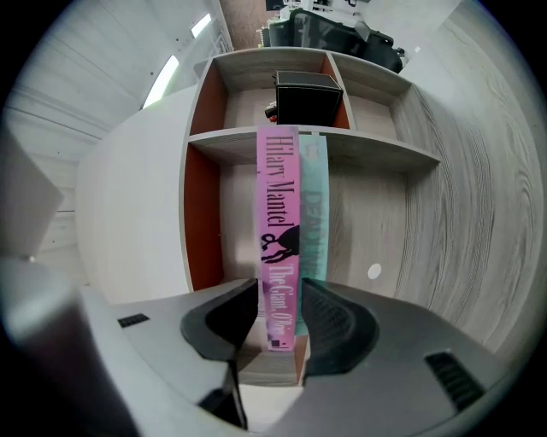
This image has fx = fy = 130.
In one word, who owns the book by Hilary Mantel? Unknown
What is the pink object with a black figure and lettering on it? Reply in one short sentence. It is a book, seen from its spine.
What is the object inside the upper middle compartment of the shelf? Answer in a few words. A small black box
Could you check which is nearer to the camera, the spot at 309,135 or the spot at 338,327? the spot at 338,327
So how far away from us is the teal book located at 314,206 in this picture? 12.1 cm
